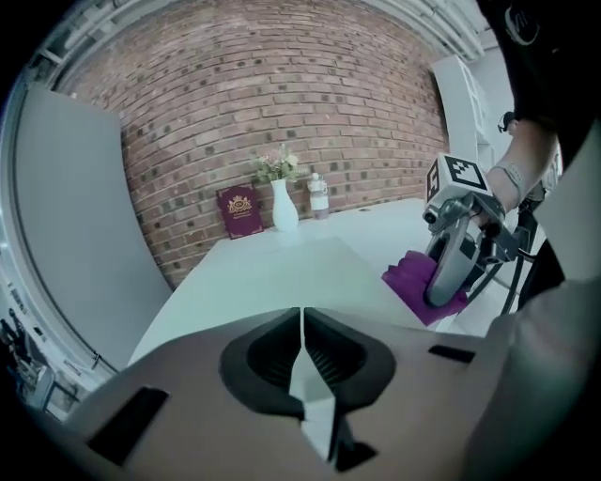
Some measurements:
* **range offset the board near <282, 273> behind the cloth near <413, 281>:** 186 millimetres.
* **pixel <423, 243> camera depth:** 313 millimetres.
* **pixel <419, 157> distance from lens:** 757 millimetres.
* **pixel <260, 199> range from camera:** 630 millimetres.
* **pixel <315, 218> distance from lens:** 656 millimetres.
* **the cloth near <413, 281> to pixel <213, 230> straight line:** 737 millimetres.
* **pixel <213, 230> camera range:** 621 millimetres.
